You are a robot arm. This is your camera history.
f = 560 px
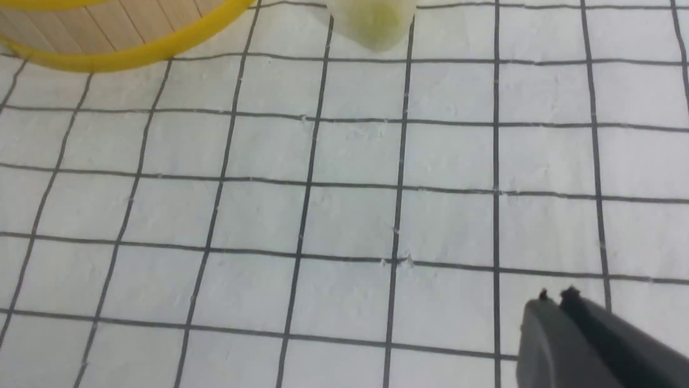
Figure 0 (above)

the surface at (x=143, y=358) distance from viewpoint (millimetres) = 267
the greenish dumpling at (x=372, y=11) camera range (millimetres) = 319
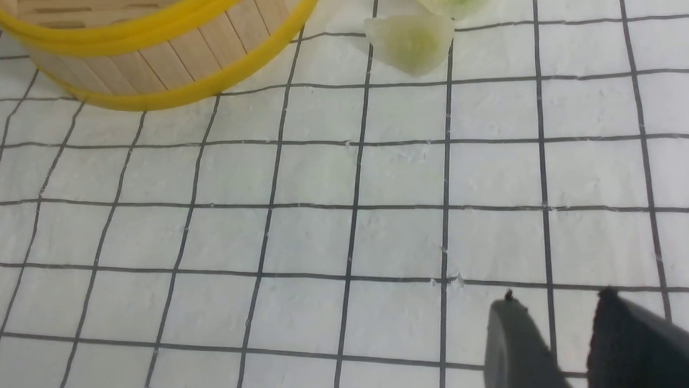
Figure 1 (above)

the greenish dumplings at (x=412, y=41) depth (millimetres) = 331
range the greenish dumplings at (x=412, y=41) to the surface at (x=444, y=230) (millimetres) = 117
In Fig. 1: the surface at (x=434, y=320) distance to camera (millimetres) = 266
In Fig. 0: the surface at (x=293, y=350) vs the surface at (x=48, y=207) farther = surface at (x=48, y=207)
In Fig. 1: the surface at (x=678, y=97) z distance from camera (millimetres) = 294
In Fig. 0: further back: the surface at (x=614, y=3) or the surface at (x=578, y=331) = surface at (x=614, y=3)
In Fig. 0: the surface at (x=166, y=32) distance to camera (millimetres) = 330
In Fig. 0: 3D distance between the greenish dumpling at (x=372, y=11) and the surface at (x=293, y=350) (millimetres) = 188
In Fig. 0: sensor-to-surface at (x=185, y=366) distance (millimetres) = 263
